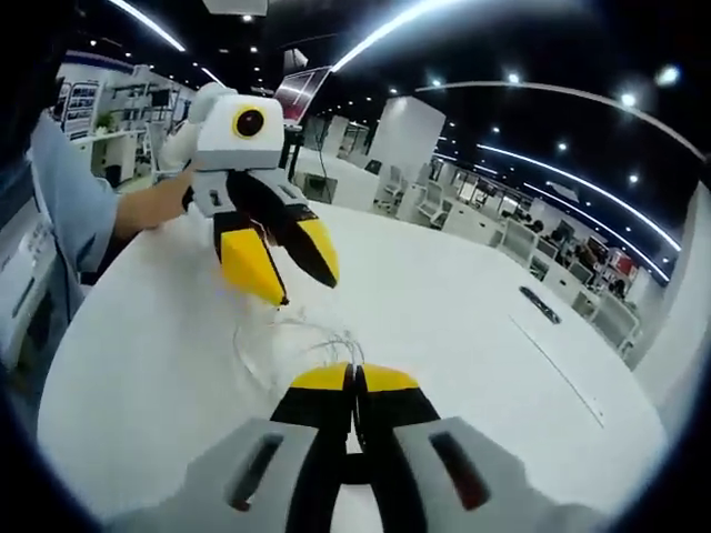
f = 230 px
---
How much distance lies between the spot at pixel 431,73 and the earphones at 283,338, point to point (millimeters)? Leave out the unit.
4708
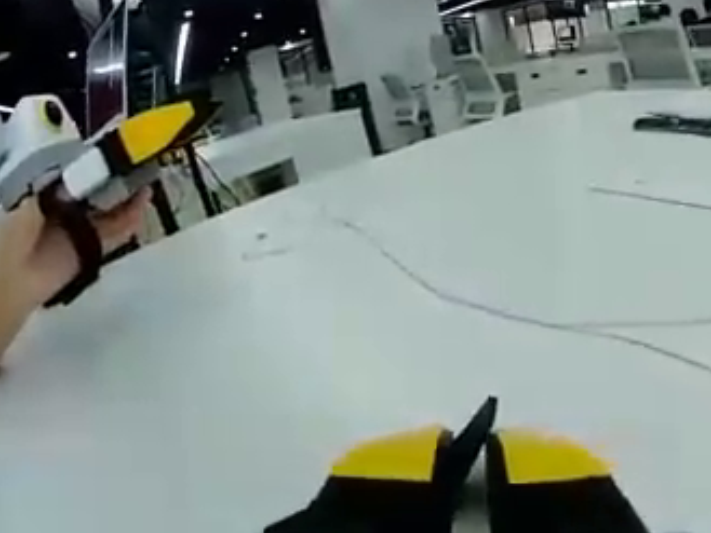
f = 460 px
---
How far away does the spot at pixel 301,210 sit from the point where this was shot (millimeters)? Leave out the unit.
538
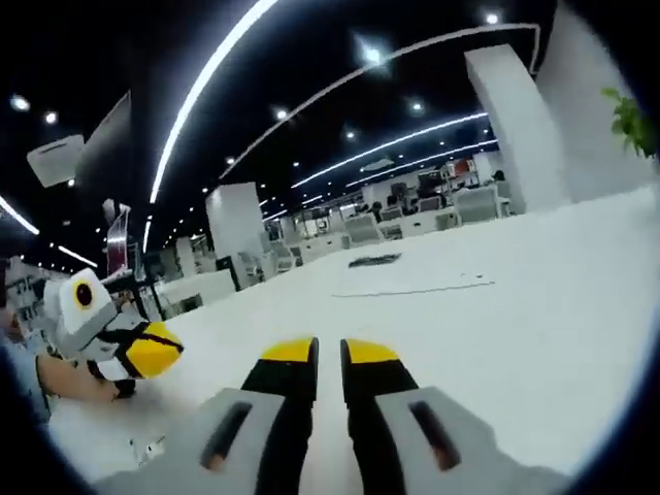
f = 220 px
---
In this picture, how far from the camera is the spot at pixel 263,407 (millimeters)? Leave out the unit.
54
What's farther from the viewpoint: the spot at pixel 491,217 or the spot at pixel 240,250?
spot at pixel 240,250
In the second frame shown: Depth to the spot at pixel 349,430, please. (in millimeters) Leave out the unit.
173
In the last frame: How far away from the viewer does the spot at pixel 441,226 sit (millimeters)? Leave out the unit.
2000
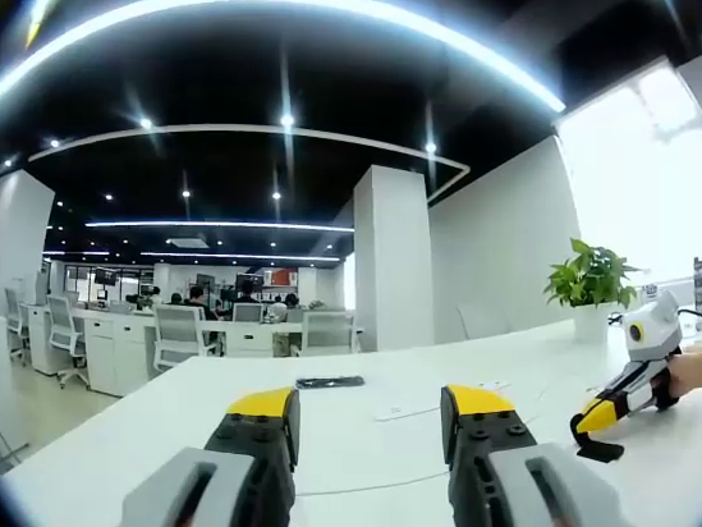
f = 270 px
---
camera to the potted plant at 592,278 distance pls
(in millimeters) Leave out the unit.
601
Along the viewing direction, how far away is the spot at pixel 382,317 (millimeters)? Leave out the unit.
2670
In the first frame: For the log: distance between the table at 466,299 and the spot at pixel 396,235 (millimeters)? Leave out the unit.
251
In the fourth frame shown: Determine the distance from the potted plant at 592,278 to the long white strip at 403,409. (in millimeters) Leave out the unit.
739
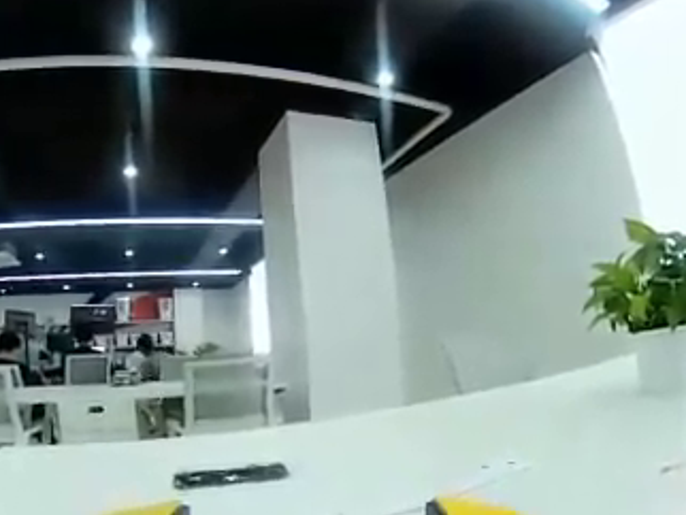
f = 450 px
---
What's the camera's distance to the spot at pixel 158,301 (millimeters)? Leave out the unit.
4898
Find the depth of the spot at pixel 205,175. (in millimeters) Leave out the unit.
4008
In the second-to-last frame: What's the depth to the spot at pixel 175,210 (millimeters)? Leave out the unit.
4202
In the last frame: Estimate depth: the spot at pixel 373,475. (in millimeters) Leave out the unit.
510
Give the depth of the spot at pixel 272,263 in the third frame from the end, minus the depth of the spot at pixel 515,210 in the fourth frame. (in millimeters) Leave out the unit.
1266
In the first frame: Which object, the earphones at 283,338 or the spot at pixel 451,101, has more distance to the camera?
spot at pixel 451,101
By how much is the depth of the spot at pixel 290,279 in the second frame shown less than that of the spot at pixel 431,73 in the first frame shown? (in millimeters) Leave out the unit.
2657
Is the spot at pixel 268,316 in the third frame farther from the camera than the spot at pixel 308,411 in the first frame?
Yes.
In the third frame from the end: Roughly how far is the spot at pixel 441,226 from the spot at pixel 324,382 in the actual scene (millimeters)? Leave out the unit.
2179
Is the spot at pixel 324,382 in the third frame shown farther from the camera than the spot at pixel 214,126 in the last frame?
No.
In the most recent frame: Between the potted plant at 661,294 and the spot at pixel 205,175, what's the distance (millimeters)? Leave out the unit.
3879
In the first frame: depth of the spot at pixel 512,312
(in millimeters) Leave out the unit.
386
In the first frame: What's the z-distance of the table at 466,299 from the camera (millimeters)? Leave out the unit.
369
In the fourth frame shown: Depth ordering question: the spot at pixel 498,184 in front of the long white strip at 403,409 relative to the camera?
No.
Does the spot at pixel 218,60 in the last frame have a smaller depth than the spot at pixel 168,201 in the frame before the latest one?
Yes.
